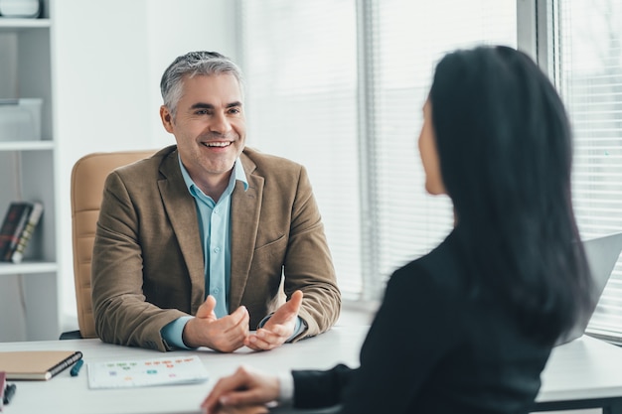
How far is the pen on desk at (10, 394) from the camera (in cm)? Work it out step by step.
Edge pixels: (11, 383), (6, 404)
Actual size ≈ 4.0 cm
Size in pixels = √((11 − 6)² + (404 − 383)²) = 22 px
Focal length ≈ 820 px
Depth = focal length × actual size / size in pixels = 820 × 4.0 / 22 = 149.1 cm
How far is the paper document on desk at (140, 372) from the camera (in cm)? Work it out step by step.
Edge pixels: (87, 376), (205, 369)
Actual size ≈ 23.6 cm
Size in pixels = √((205 − 87)² + (376 − 369)²) = 118 px
Depth = focal length × actual size / size in pixels = 820 × 23.6 / 118 = 164.0 cm
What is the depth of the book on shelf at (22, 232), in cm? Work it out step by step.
Edge pixels: (38, 202), (11, 262)
Actual size ≈ 26.3 cm
Size in pixels = √((38 − 11)² + (262 − 202)²) = 66 px
Depth = focal length × actual size / size in pixels = 820 × 26.3 / 66 = 326.8 cm
